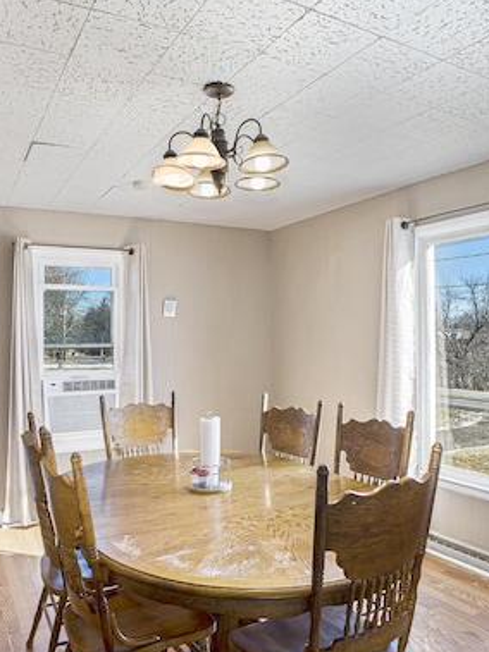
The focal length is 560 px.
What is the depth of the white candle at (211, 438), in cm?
242.3
